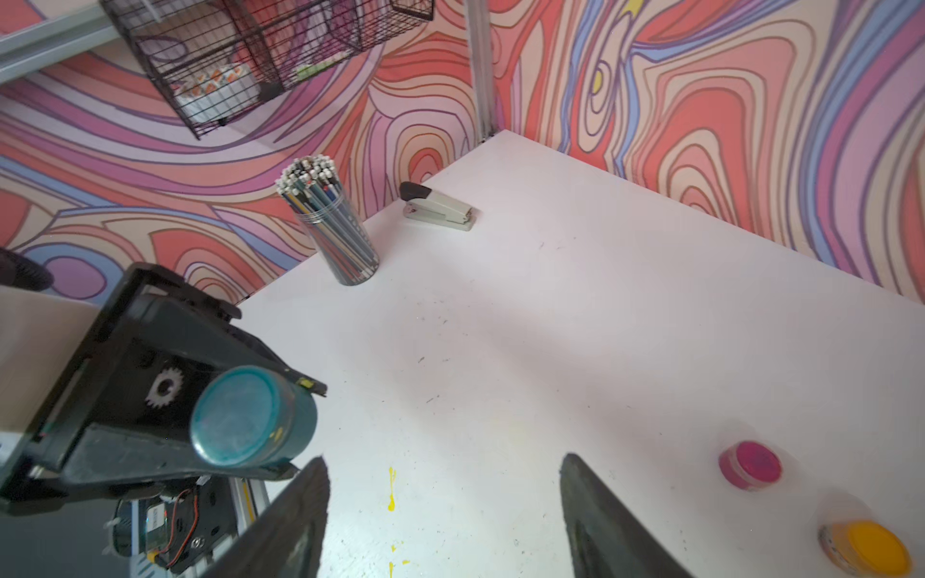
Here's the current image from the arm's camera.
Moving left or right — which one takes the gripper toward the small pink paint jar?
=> Right
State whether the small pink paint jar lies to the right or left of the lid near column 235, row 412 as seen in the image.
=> Right
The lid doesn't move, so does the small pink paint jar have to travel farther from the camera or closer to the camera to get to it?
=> Closer
